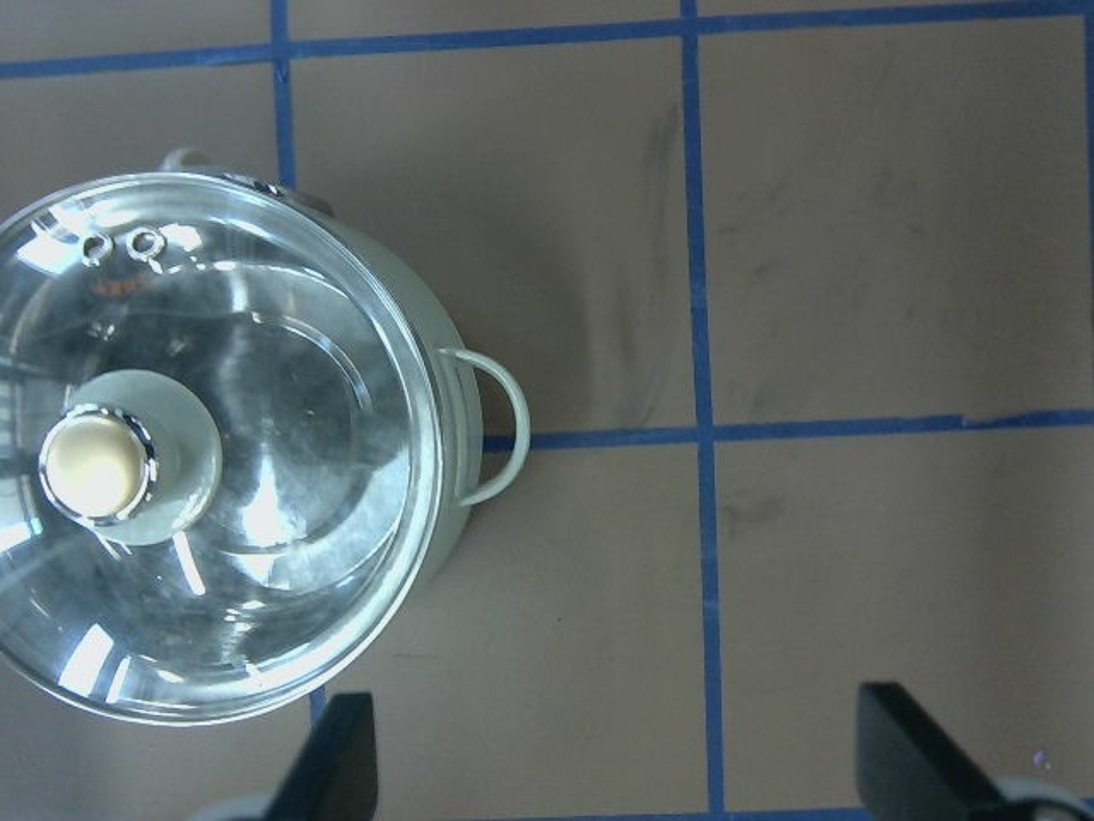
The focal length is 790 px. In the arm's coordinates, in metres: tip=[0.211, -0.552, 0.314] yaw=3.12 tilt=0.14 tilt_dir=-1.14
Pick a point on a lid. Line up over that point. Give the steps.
Lid: at (180, 525)
Where the gripper would land: (607, 525)
Gap right in the image ≈ -0.175 m
Gap up in the image ≈ 0.020 m
Image right, in the arm's axes = (cos(yaw), sin(yaw)) = (cos(3.12), sin(3.12)) = (-1.000, 0.022)
Image up, in the arm's axes = (-sin(yaw), cos(yaw)) = (-0.022, -1.000)
Move = gap right · image right + gap up · image up = -0.175 · (-1.000, 0.022) + 0.020 · (-0.022, -1.000) = (0.175, -0.024) m
New position = tip + move = (0.211, -0.552) + (0.175, -0.024) = (0.386, -0.576) m
Length of the move = √(0.175² + (-0.024)²) = 0.177 m
Already lined up (within 0.02 m)? 0.177 ≥ 0.02, so no
